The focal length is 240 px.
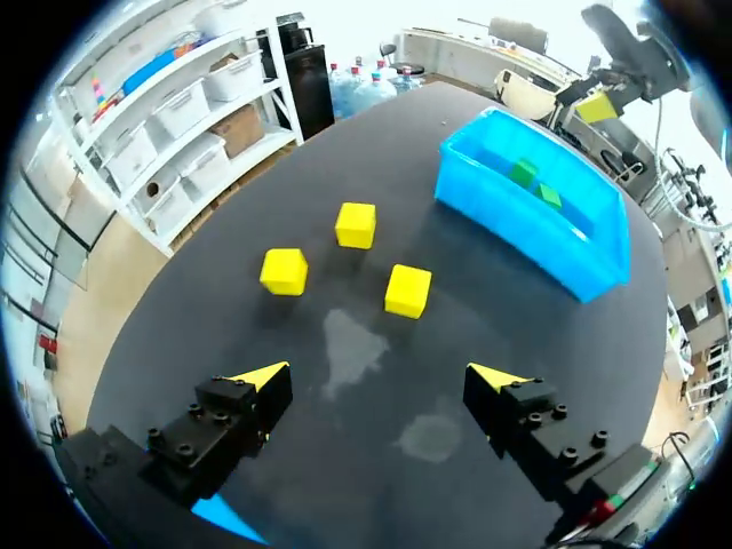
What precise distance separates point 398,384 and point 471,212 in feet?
0.60

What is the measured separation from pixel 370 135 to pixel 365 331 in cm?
28.8

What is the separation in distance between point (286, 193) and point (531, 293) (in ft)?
0.98

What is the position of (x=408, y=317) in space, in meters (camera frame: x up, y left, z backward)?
(-0.032, -0.027, -0.201)

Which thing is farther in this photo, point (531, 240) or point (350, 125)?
point (350, 125)

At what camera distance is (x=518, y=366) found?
179 mm

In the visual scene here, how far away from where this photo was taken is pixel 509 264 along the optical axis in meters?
0.22

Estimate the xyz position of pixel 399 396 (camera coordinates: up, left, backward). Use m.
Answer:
(-0.091, -0.018, -0.172)

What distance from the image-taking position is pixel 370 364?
184mm

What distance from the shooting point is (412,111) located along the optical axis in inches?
14.18

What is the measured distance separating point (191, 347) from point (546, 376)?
0.35 meters

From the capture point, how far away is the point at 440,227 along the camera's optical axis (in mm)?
241

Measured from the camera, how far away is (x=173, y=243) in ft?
3.46

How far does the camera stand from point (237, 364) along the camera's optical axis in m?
0.18

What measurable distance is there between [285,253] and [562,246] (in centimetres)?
25.4

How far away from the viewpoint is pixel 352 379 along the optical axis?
0.586ft

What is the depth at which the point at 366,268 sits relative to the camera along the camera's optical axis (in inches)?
8.70

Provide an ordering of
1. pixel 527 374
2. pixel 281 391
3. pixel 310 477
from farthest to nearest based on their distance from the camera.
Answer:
pixel 527 374
pixel 310 477
pixel 281 391

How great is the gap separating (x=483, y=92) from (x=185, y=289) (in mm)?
3078

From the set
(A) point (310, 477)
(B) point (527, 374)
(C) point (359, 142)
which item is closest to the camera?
(A) point (310, 477)

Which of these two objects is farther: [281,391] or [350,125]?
[350,125]

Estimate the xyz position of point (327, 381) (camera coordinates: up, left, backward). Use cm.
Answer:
(-8.1, 3.9, -17.7)
